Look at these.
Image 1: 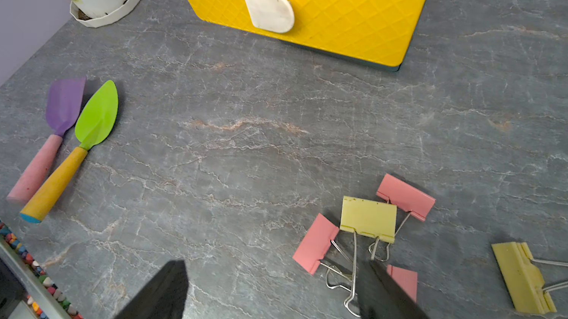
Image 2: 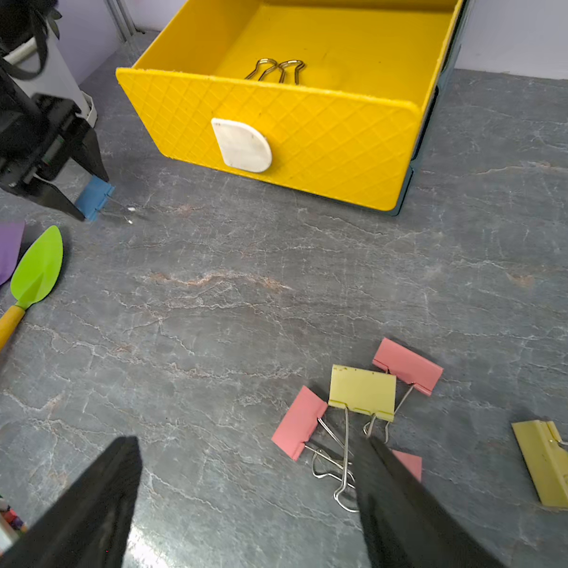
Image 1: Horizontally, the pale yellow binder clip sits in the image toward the right.
